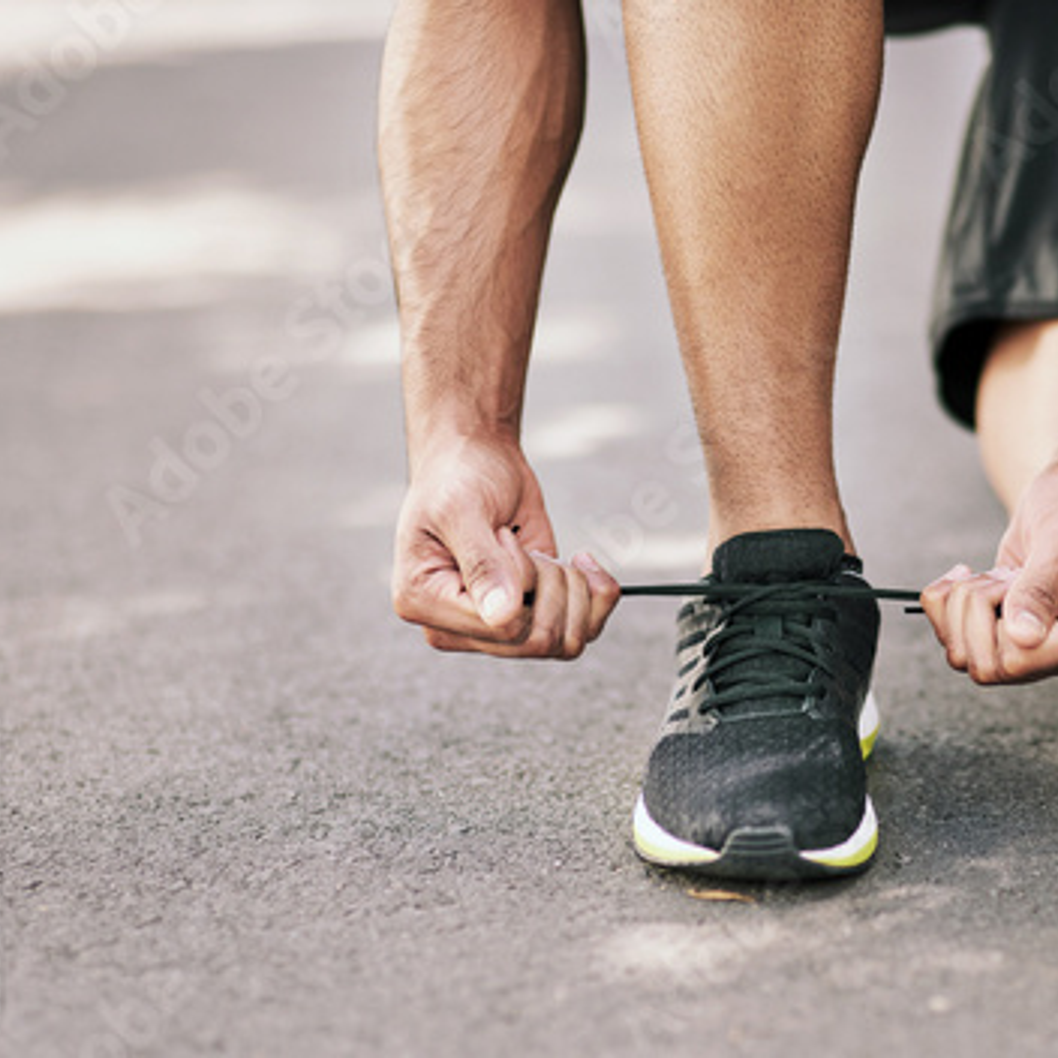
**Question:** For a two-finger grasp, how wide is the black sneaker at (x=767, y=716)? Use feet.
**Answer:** 0.3 feet

